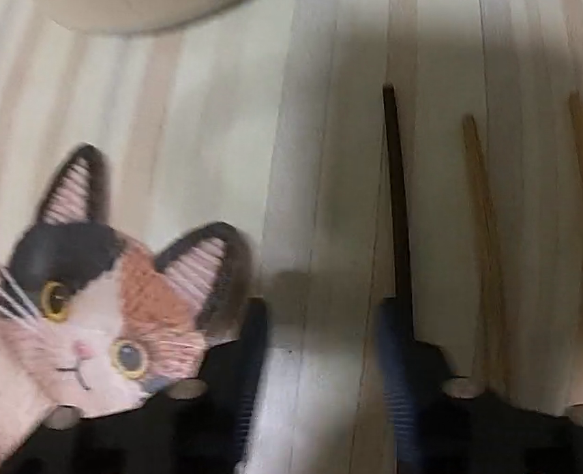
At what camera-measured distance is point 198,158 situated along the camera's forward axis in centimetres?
15.0

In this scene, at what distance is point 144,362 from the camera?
0.478 feet

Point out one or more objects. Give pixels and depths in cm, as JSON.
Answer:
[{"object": "dark chopstick", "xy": [398, 215], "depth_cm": 14.1}]

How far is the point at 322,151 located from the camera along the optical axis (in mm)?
146

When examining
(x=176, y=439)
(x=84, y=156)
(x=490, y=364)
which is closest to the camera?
(x=176, y=439)

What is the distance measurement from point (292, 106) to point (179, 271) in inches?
2.86

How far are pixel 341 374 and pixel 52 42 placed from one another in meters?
0.193

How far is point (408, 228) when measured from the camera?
14.1 cm

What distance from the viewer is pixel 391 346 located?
0.313ft

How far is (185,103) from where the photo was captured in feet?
0.498

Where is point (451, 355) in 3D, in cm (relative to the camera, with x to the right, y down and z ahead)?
(5.6, 4.3, 13.7)

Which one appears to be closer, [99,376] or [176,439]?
[176,439]

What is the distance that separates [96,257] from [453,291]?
133 millimetres

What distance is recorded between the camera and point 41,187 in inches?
6.09

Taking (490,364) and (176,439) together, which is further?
(490,364)

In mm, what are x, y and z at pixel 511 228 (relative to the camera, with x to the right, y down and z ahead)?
(80, -2, 138)

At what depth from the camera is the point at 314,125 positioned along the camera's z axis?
14.7cm

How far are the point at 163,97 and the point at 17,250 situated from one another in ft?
0.302
